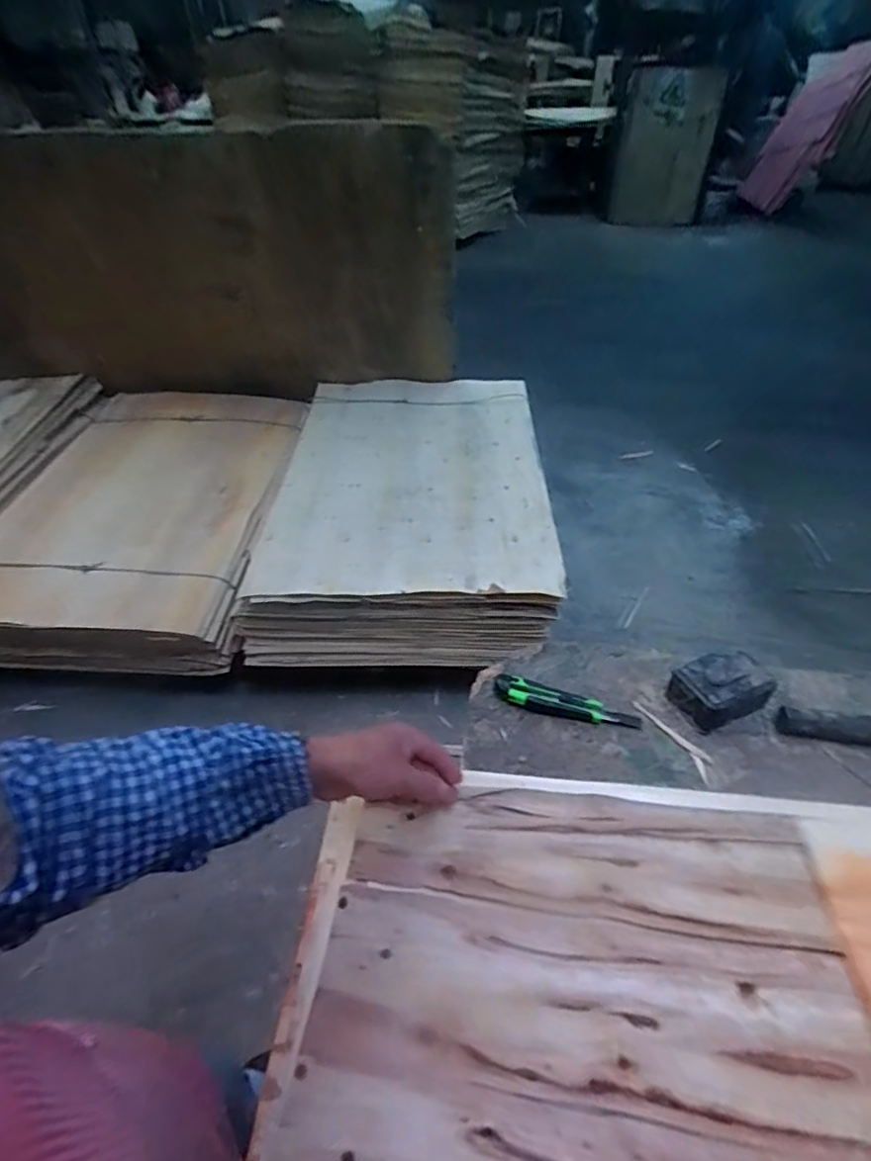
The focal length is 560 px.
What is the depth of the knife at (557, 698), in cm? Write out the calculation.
Edge pixels: (493, 684), (639, 729)
Real span parallel to the image plane ≈ 20.3 cm
Span in the image = sqrt((639 - 493)^2 + (729 - 684)^2) = 153 px
Distance = focal length * real span / span in the image = 560 * 20.3 / 153 = 74.3 cm
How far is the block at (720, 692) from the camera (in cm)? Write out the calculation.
Edge pixels: (676, 707), (763, 668)
Real span parallel to the image plane ≈ 12.4 cm
Span in the image = sqrt((763 - 676)^2 + (707 - 668)^2) = 95 px
Distance = focal length * real span / span in the image = 560 * 12.4 / 95 = 73.1 cm
